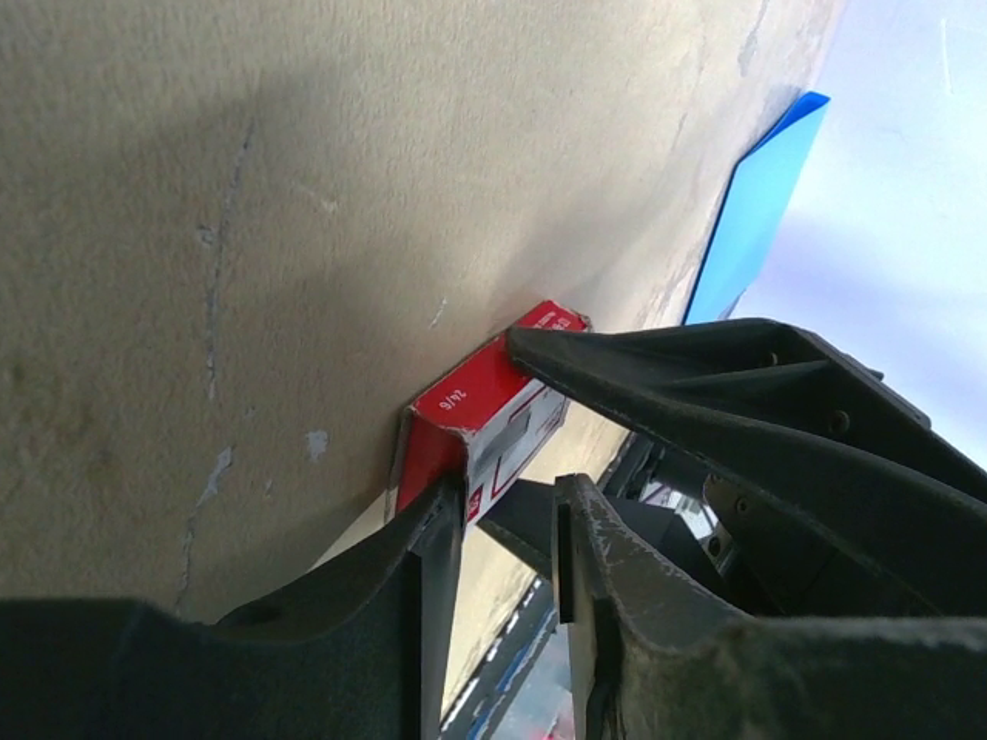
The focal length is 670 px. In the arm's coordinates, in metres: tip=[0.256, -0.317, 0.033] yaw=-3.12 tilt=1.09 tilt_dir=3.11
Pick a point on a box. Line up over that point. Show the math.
Box: at (480, 423)
Where the gripper would land: (425, 445)
Error right in the image: about 0.003 m
Error up in the image: about 0.015 m
Image right, in the arm's axes = (cos(yaw), sin(yaw)) = (cos(-3.12), sin(-3.12)) = (-1.000, -0.022)
Image up, in the arm's axes = (-sin(yaw), cos(yaw)) = (0.022, -1.000)
Move = error right * image right + error up * image up = 0.003 * (-1.000, -0.022) + 0.015 * (0.022, -1.000) = (-0.003, -0.015) m
Target = tip + move = (0.256, -0.317) + (-0.003, -0.015) = (0.253, -0.332) m
Distance to move = sqrt((-0.003)^2 + (-0.015)^2) = 0.015 m
Already lined up (within 0.02 m)? 0.015 < 0.02, so yes
